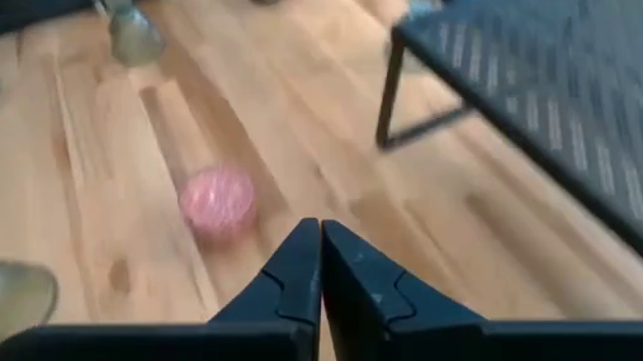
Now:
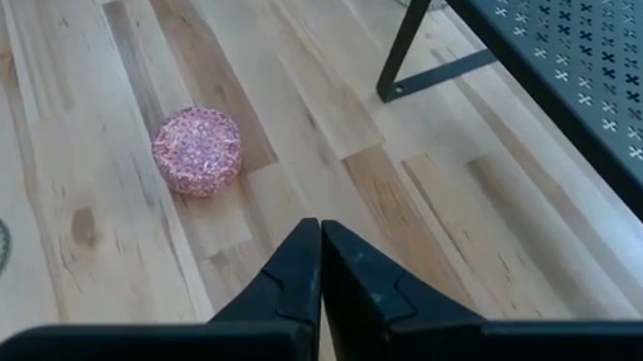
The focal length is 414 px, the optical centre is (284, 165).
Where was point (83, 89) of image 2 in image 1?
[121, 160]
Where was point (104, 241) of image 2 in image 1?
[137, 287]
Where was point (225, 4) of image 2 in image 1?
[240, 82]
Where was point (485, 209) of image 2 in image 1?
[486, 240]
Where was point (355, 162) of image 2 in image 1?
[360, 206]
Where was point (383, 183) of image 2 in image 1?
[387, 222]
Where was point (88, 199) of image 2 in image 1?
[124, 252]
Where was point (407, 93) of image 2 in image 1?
[403, 142]
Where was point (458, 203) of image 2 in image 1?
[459, 236]
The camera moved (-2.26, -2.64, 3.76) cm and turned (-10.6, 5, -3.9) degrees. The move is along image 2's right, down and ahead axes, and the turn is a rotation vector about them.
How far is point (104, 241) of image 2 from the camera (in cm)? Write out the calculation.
Match in image 1: (137, 287)
Lens distortion: small
With the camera's turn undone = (137, 287) rotated by (10.6, -5, 3.9) degrees = (95, 199)
Shift in y = 199 - 241 = -42 px
Pixels from centre = 199 - 165 = 34 px
Depth = (focal length * move down - pixels from centre * move ahead) / shift = (414 * (-2.64) - 34 * 3.76) / (-42) = (-1092.96 - 127.84) / (-42) = -1220.8 / (-42) = 29.1 cm
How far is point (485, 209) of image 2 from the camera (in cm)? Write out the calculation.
Match in image 1: (486, 240)
Lens distortion: small
With the camera's turn undone = (486, 240) rotated by (10.6, -5, 3.9) degrees = (437, 173)
Shift in x = 437 - 485 = -48 px
Pixels from centre = 437 - 284 = 153 px
Depth = (focal length * move right - pixels from centre * move ahead) / shift = (414 * (-2.26) - 153 * 3.76) / (-48) = (-935.64 - 575.28) / (-48) = -1510.92 / (-48) = 31.5 cm
